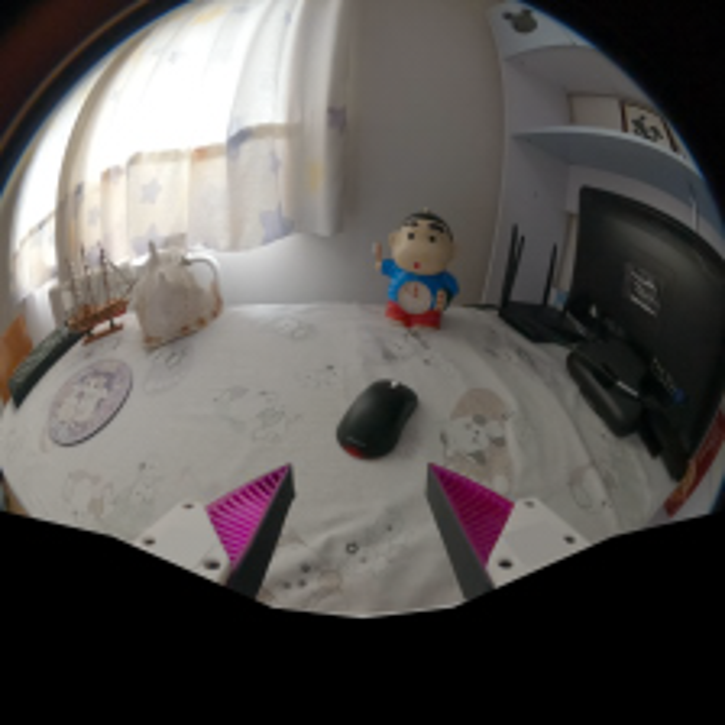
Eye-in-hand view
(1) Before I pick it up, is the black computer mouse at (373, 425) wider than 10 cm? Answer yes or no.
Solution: No.
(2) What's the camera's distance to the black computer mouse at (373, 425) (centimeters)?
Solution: It's roughly 30.1 cm from the lens.
